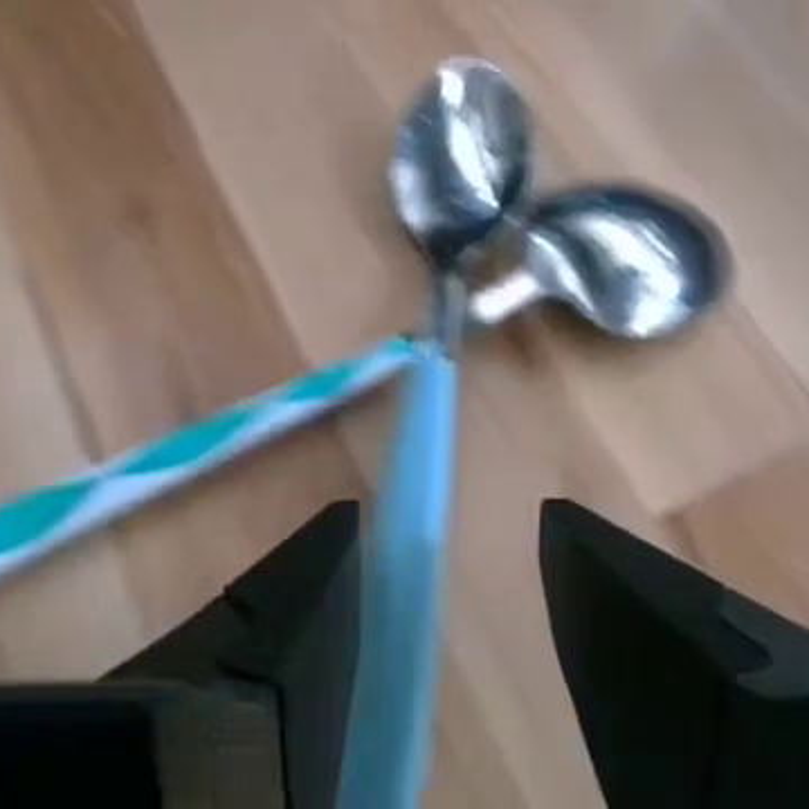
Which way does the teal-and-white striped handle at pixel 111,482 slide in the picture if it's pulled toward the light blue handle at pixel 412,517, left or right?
right
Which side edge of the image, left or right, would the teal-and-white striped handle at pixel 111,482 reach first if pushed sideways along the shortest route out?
left
